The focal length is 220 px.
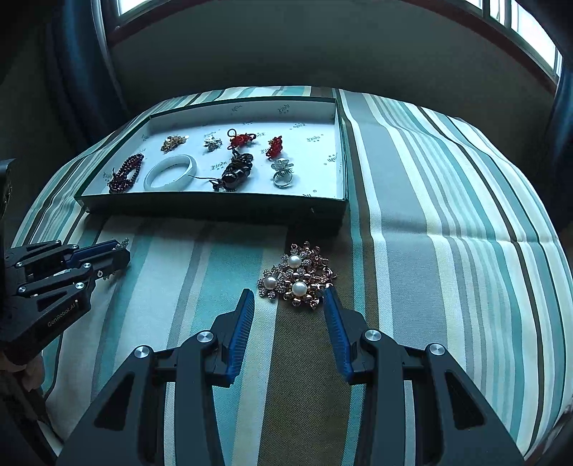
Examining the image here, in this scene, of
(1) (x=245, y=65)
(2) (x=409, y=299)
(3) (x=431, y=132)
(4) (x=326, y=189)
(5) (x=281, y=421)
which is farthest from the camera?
(1) (x=245, y=65)

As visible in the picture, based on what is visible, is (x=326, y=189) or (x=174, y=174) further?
(x=174, y=174)

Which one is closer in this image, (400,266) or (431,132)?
(400,266)

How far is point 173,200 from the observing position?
0.166 metres

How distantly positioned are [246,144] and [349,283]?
8.06 inches

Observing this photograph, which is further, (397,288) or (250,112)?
(250,112)

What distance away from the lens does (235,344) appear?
75 millimetres

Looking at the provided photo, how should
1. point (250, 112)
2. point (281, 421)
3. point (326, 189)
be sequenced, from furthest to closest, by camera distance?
point (250, 112) → point (326, 189) → point (281, 421)

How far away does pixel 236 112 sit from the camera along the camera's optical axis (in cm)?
29.0

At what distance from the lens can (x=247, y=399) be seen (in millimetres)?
106

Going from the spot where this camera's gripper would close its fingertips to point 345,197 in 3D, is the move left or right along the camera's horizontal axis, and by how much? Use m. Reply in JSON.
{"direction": "right", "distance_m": 0.038}

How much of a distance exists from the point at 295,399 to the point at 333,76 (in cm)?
81.2

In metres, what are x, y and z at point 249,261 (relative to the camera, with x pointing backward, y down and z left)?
(-0.161, 0.016, 0.030)

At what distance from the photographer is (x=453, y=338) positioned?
0.114 metres

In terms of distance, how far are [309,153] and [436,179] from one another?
155mm

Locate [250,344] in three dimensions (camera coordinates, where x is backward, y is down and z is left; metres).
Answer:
(-0.127, 0.066, 0.024)

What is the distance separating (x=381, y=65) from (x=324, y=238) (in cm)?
71.8

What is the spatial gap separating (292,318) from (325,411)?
0.065m

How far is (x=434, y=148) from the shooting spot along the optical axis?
251mm

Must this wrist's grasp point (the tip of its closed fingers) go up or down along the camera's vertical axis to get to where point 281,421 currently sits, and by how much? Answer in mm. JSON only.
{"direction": "down", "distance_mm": 71}

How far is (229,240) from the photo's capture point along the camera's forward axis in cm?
17.2

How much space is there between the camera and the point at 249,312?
0.104m

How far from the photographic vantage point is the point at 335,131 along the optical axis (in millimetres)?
262

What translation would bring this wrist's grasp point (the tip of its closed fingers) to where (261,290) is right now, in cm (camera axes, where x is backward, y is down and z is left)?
(-1.7, -0.3, 2.0)

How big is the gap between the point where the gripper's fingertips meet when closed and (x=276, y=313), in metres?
0.017

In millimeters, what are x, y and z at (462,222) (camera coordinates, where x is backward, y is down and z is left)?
(-172, -18, -176)

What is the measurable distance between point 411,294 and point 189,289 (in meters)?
0.163
